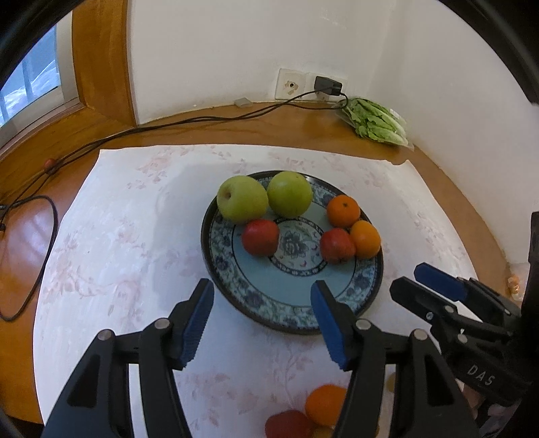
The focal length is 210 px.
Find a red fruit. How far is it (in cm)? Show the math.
Location: (261, 233)
Edges: (241, 237), (278, 237)
Size in pixels = 278 - 241 = 37 px
True size ≈ 2.9 cm
Depth = focal length · true size / size in pixels = 210 · 2.9 / 37 = 16.5 cm
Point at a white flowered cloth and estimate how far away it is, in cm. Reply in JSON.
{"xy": [126, 257], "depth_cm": 16.0}
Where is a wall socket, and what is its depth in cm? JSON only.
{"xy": [292, 83], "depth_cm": 42.1}
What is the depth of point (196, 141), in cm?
29.9
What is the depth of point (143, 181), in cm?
21.9
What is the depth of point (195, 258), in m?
0.172
